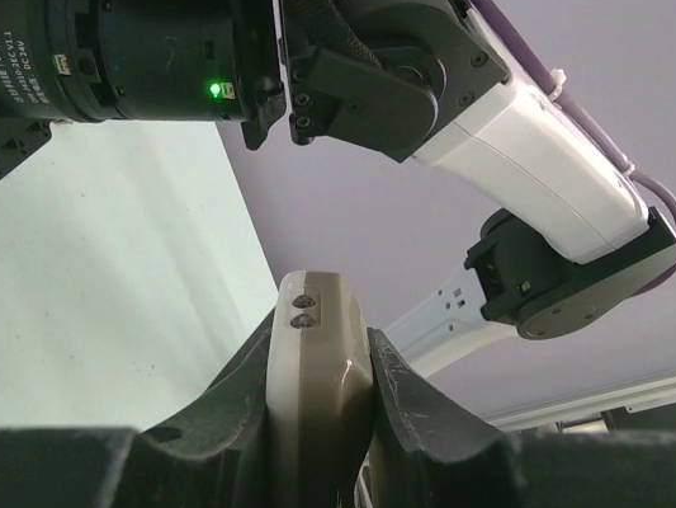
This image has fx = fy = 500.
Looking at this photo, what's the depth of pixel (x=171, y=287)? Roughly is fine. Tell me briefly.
49 centimeters.
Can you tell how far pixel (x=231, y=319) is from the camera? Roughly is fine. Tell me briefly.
Maybe 61 centimeters.
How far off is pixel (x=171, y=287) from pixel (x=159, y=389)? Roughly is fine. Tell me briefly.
About 11 centimeters, straight-line.
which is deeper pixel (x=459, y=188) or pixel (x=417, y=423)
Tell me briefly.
Pixel (x=459, y=188) lies farther out.
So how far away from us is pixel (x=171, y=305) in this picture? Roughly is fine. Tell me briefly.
The depth is 48 centimeters.
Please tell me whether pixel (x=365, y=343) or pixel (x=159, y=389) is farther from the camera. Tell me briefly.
The more distant is pixel (x=159, y=389).
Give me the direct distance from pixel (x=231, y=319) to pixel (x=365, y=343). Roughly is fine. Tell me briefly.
About 52 centimeters, straight-line.
